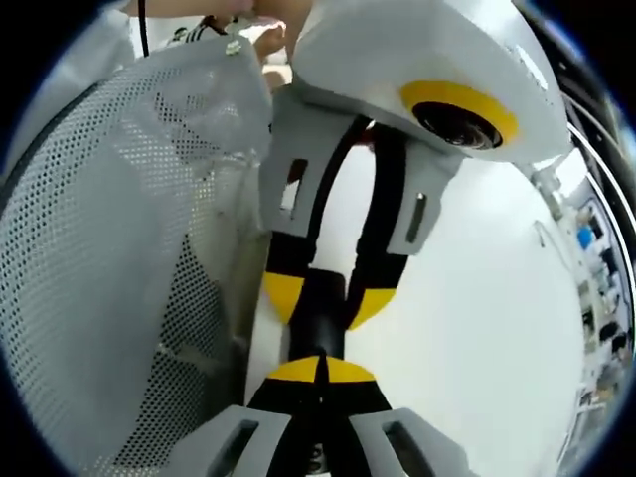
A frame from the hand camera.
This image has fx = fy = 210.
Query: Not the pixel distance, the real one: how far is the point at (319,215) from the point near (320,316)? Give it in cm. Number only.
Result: 7.1
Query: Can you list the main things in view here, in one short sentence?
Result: There are two grey, black and yellow grippers, a black object between them, a grey mesh container, a white surface, part of a person's hand, and a cluttered background.
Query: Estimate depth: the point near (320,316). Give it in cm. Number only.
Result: 13.9
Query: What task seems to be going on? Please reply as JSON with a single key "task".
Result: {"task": "passing a black object between two grippers beside a mesh container"}
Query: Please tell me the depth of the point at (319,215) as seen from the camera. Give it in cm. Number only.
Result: 10.3
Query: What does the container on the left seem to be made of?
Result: Grey mesh, probably fabric or plastic
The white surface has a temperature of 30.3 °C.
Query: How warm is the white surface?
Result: 30.3 °C
